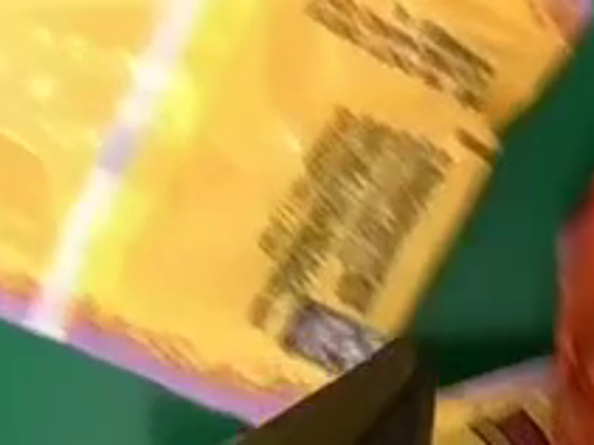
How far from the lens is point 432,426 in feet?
0.35

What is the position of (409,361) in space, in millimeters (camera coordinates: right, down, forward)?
(12, 15, 96)

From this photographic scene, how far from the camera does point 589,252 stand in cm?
10.4

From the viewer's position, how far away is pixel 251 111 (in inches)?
4.13

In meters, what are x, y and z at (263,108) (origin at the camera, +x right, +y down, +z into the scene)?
(-0.003, -0.013, 0.104)

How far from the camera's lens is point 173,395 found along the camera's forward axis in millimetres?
131

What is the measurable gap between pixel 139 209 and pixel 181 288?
11mm

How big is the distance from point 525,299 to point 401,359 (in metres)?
0.03

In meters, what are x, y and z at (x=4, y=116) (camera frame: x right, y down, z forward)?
(-0.031, -0.012, 0.111)

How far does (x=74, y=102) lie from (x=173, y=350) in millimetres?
31

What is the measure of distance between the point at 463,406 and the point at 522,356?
1.2cm

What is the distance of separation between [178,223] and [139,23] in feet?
0.07

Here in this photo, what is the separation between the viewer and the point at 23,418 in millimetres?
136

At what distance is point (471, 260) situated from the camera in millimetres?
119

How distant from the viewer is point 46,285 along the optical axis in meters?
0.12

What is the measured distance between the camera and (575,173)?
11.5 cm

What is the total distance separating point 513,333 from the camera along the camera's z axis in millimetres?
121
